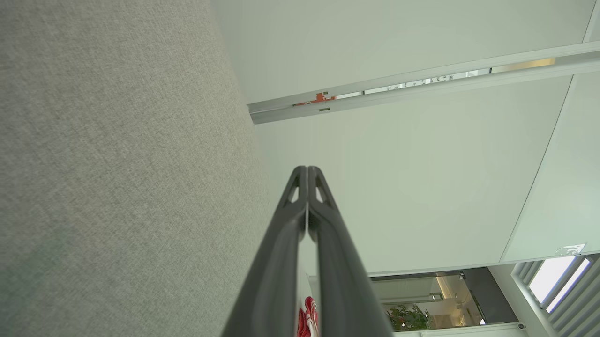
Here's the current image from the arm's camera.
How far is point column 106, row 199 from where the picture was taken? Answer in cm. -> Around 14.5 centimeters.
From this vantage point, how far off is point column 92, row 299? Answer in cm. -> Around 13.0 centimeters.
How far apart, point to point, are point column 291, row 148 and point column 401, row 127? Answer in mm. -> Around 377 millimeters.
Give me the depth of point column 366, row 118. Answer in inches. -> Around 29.3 inches.
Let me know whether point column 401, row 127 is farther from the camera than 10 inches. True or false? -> True.
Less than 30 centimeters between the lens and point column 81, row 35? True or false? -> True.
